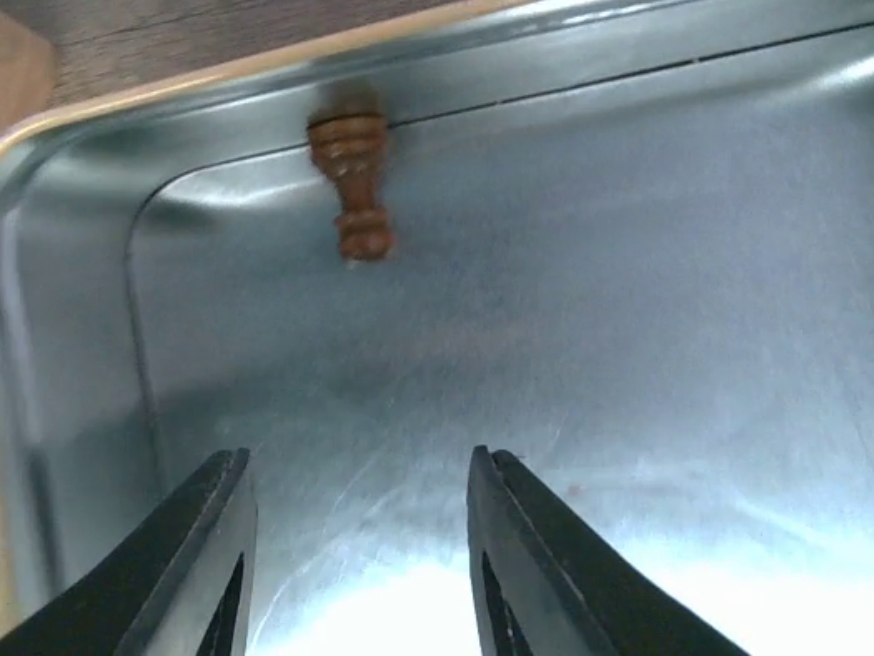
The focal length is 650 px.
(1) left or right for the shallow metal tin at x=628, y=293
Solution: Right.
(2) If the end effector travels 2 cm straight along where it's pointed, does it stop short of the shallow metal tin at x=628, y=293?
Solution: Yes.
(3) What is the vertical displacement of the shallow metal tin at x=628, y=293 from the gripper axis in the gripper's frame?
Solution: Up: 0.9 cm.
